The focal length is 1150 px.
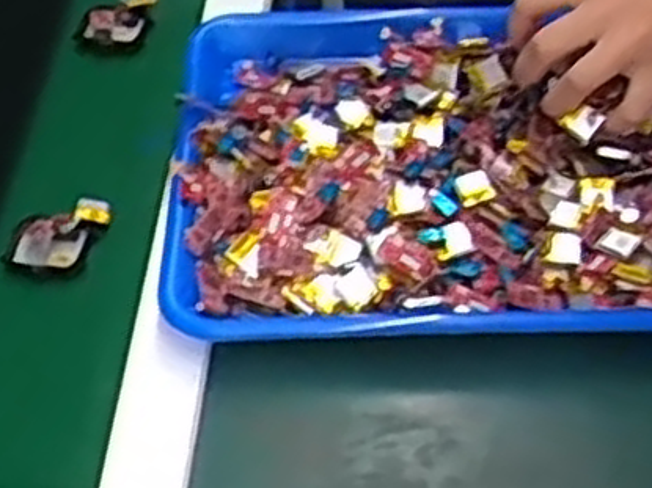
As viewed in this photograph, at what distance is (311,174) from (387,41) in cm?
12.1

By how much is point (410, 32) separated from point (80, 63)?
22.1 centimetres

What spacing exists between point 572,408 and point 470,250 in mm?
98

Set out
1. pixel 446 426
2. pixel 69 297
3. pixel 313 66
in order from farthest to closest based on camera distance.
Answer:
pixel 313 66
pixel 69 297
pixel 446 426

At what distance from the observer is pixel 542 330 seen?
55.8 centimetres

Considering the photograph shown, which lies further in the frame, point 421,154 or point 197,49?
point 197,49

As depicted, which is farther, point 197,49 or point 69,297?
point 197,49

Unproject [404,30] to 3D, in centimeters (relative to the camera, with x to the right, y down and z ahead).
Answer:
(4.7, -12.8, 69.4)

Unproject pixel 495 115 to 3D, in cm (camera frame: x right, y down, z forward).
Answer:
(9.8, -7.4, 66.7)

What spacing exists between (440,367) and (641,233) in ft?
0.422

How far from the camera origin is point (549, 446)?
0.549m

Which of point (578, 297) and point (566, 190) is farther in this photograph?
point (566, 190)

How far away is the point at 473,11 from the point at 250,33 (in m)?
0.136

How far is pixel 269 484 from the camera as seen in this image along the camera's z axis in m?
0.538

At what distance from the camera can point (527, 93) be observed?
2.128 ft

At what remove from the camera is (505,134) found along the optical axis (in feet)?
2.139

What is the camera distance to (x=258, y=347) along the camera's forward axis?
56.6cm

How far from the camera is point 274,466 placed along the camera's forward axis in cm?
54.3

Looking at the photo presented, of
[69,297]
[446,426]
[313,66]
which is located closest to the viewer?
[446,426]

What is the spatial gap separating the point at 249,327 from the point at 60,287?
0.123 m

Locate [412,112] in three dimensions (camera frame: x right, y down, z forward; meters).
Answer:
(0.050, -0.076, 0.664)

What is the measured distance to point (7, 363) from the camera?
632 mm

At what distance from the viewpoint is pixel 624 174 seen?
62.8 cm
